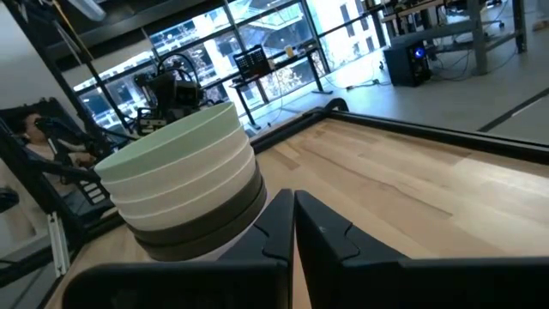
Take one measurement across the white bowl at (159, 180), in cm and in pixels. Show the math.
True span: about 12.6 cm
Opposite edges: (112, 195), (248, 141)
Apparent span = sqrt((248 - 112)^2 + (195 - 141)^2) = 146 px
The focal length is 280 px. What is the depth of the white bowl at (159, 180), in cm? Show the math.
Depth = focal length * true span / apparent span = 280 * 12.6 / 146 = 24.2 cm
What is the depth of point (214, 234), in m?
0.245
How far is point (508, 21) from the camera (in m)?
2.964
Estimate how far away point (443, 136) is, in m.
0.454
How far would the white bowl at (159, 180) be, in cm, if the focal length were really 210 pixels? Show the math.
Depth = focal length * true span / apparent span = 210 * 12.6 / 146 = 18.1 cm
